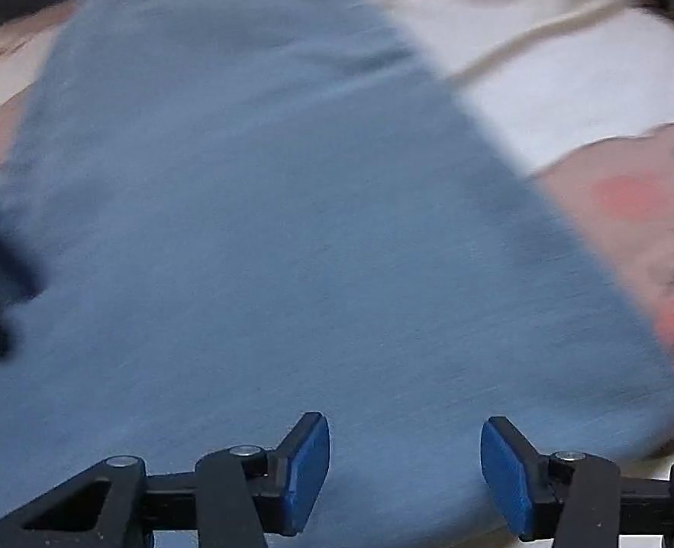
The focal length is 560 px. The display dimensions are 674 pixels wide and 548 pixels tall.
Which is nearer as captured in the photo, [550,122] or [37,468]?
[37,468]

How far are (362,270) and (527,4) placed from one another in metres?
0.336

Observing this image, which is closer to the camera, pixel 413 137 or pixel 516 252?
pixel 516 252

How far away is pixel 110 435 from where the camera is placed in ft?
0.641

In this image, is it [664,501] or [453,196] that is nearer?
[664,501]

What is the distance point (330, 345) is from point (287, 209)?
3.05 inches

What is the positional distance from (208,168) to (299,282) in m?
0.095

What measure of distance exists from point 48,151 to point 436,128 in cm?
22.6

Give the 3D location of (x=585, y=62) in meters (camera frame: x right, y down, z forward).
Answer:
(0.176, -0.157, 0.371)

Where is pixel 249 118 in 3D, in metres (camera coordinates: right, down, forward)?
(-0.050, -0.087, 0.314)

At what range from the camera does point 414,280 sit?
0.227 meters

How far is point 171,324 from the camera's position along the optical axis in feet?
0.741

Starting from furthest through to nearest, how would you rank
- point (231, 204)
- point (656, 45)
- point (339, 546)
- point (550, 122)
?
1. point (656, 45)
2. point (550, 122)
3. point (231, 204)
4. point (339, 546)

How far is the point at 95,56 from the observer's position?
1.216ft

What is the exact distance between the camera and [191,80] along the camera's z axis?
0.348m

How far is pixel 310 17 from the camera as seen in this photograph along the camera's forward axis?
1.269 feet

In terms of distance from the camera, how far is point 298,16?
1.277ft

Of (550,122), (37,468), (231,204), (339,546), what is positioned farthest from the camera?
(550,122)

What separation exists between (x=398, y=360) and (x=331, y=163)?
0.381 ft

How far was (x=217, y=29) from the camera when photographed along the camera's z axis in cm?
39.0

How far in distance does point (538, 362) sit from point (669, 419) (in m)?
0.053

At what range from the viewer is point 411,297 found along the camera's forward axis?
22.2 centimetres

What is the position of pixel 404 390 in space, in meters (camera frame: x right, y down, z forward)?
(0.023, 0.040, 0.195)
